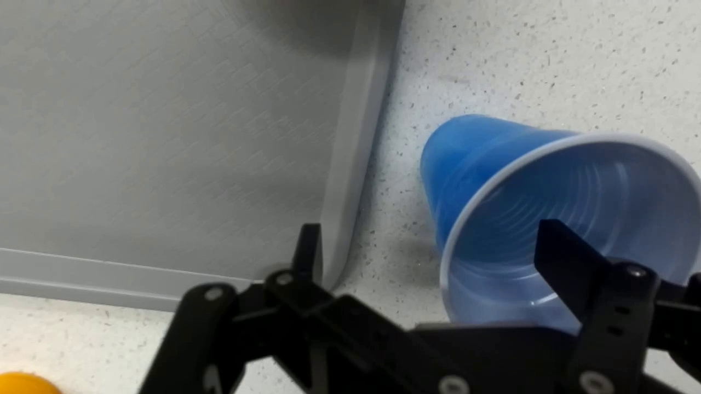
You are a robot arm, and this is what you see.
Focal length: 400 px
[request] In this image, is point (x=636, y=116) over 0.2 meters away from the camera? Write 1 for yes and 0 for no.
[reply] 1
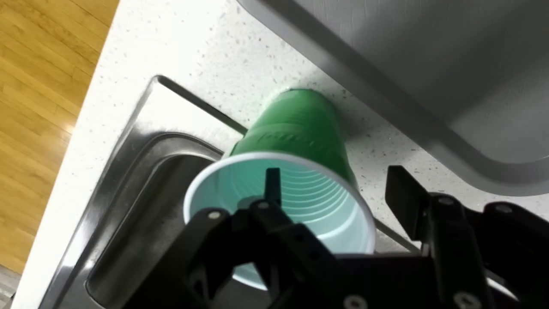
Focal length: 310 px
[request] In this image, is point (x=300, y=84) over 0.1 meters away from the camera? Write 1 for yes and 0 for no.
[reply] 1
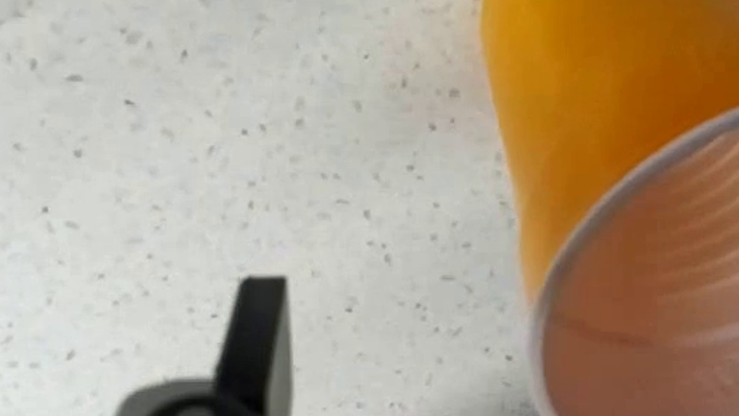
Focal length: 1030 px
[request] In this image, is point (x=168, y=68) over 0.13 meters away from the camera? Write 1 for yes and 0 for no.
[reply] 1
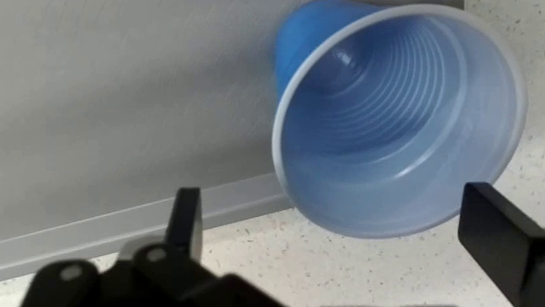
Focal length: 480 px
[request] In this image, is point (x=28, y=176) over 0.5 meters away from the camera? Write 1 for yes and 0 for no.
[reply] 0
